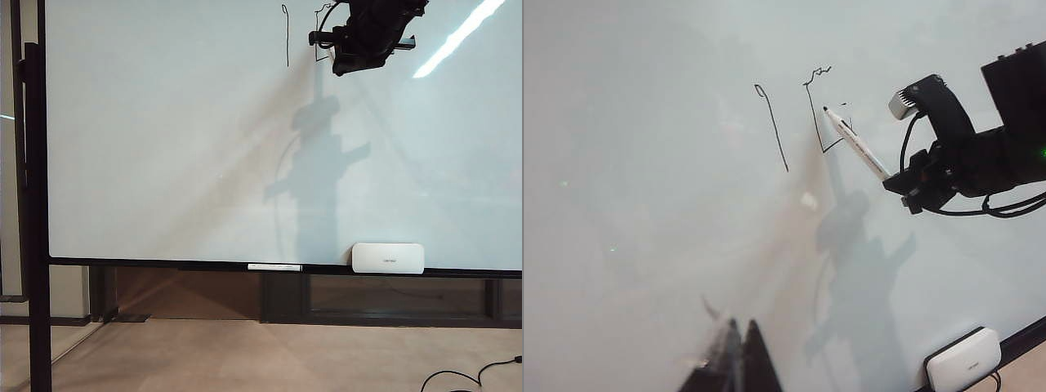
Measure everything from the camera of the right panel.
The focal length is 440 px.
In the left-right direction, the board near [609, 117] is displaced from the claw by 18.3 centimeters left.
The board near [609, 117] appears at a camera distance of 48.5 centimeters.
